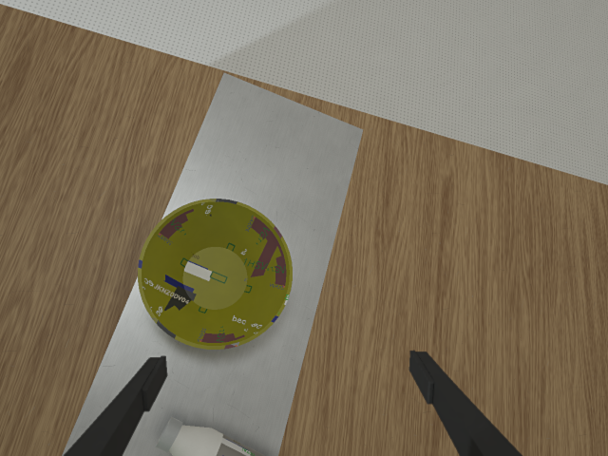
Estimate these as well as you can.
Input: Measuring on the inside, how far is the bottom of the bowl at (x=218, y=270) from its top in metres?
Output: 0.047 m
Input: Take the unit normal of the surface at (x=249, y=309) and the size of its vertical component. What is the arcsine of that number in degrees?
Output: 42°
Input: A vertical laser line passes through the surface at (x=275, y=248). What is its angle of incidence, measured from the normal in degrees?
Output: 51°
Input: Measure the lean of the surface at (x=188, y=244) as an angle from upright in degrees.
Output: 42°
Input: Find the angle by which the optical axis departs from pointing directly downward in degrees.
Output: 22°
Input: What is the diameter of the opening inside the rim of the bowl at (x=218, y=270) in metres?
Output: 0.156 m
